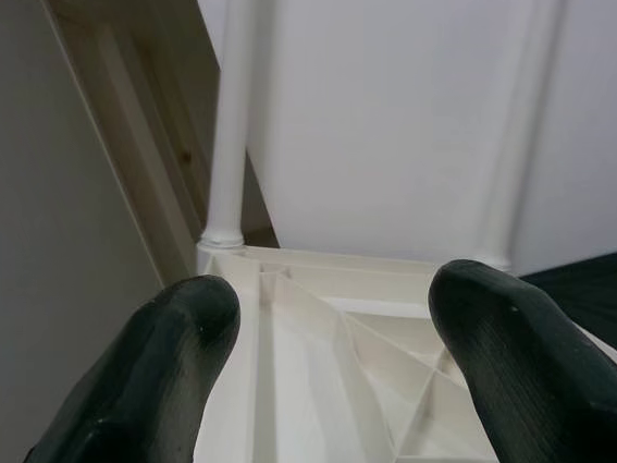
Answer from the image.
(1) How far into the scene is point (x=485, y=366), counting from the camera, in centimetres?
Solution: It's roughly 8.0 centimetres from the lens.
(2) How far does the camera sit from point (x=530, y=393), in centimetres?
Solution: 6.6 centimetres, roughly.
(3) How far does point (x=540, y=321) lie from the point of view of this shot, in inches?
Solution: Its depth is about 2.7 inches.
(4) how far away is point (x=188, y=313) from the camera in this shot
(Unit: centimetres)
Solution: It's roughly 7.8 centimetres from the lens.
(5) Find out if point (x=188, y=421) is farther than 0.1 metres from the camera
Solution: no
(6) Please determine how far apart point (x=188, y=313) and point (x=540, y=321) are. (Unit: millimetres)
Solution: Somewhere around 58 millimetres.
